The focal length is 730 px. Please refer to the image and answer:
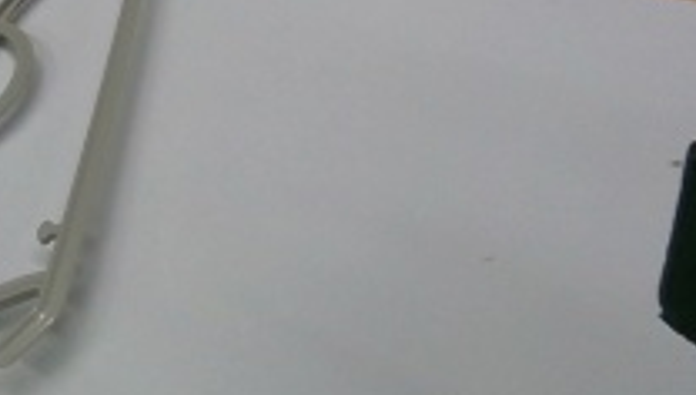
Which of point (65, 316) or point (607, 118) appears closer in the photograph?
point (65, 316)

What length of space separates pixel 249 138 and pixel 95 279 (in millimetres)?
98

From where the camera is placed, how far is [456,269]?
287 millimetres

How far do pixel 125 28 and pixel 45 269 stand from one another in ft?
0.53

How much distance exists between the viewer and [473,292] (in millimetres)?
280

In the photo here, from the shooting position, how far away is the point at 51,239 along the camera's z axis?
284 millimetres

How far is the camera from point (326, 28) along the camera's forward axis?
40.3cm

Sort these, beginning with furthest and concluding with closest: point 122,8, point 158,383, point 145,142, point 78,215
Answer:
point 122,8 → point 145,142 → point 78,215 → point 158,383

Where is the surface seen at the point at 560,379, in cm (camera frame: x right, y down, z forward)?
(6.8, 5.9, 25.6)

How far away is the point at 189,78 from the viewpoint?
0.37m

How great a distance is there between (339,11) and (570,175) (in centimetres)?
16.6

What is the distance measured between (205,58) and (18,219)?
0.441 ft

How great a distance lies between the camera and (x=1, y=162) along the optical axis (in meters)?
0.33

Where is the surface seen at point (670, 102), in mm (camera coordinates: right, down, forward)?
(147, -45, 352)

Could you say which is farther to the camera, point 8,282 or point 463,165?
point 463,165

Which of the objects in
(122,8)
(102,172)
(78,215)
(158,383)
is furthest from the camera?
(122,8)

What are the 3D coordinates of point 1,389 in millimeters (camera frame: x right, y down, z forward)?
(-122, 68, 251)

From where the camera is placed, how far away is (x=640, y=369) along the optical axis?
0.26 meters

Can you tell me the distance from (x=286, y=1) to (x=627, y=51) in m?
0.19

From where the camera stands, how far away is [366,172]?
1.061ft

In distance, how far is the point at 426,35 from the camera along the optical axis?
395 millimetres

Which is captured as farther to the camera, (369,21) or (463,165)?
(369,21)
